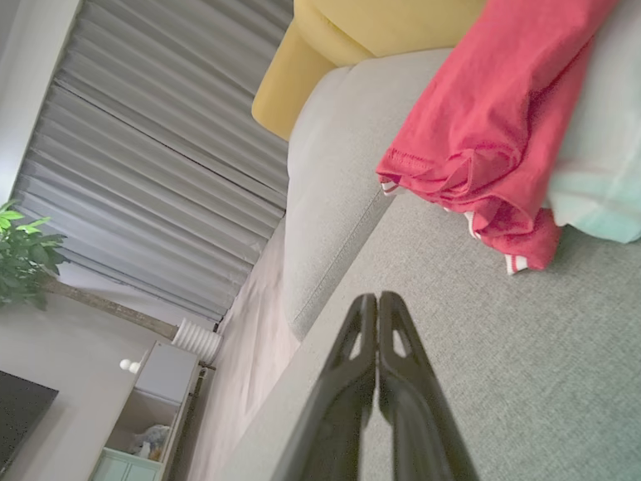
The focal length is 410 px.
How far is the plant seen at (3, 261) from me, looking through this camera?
Around 3.04 m.

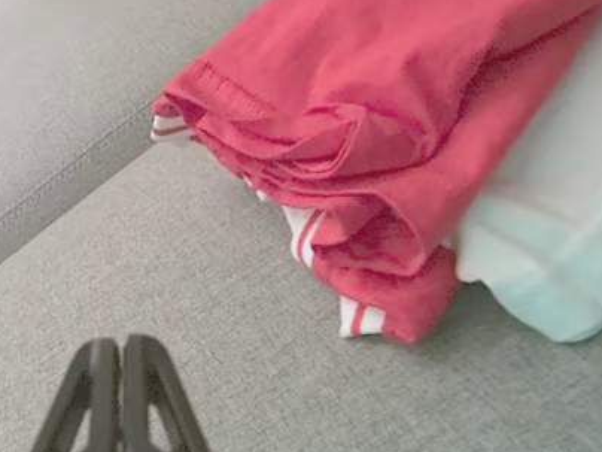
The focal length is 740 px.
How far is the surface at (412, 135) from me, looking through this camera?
Around 0.21 m.

